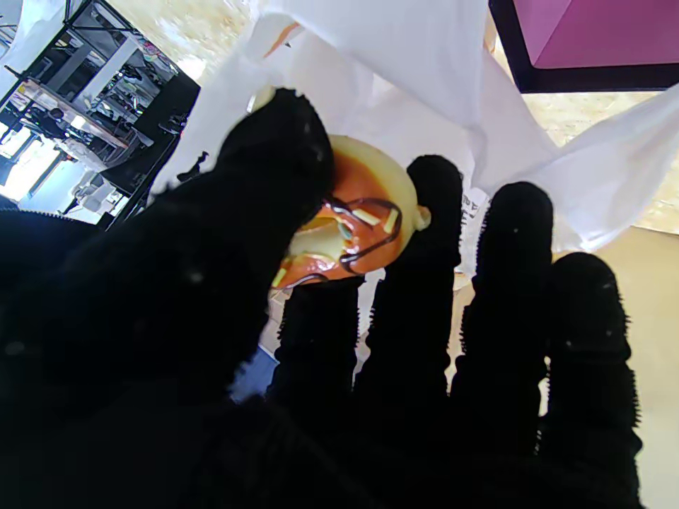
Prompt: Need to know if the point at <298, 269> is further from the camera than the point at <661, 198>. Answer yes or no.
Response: No.

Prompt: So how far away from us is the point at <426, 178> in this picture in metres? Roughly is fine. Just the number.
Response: 0.11

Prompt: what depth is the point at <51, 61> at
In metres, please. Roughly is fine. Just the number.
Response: 2.36

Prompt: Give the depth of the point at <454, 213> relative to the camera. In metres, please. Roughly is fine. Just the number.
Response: 0.11

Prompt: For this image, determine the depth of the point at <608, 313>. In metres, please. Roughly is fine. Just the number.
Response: 0.10

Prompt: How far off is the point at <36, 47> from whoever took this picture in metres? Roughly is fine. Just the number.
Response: 2.27

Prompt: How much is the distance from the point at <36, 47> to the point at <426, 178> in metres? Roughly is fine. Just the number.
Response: 2.94

